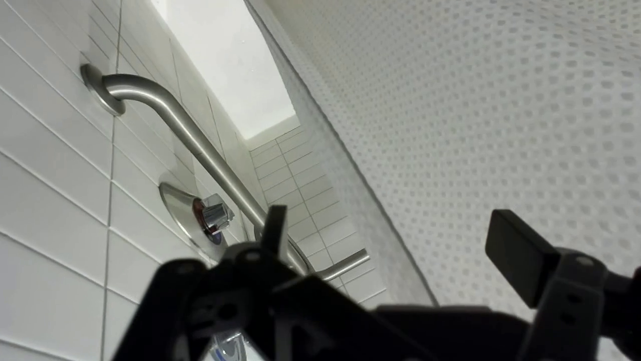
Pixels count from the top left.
- What's the camera's distance to the shower valve at <200, 215> in inches? Return JSON.
- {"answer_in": 24.3}
- Along the optical axis, what's the offset from the steel grab bar at <198, 145> to the surface at <231, 226> in inches? Return JSON.
- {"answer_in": 7.2}
- What is the direct line distance between the steel grab bar at <198, 145> and the shower valve at <200, 215> in inches? Return JSON.
- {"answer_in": 4.8}
- Quick one: depth of the surface at <246, 296> in inches? Return JSON.
- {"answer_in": 4.3}
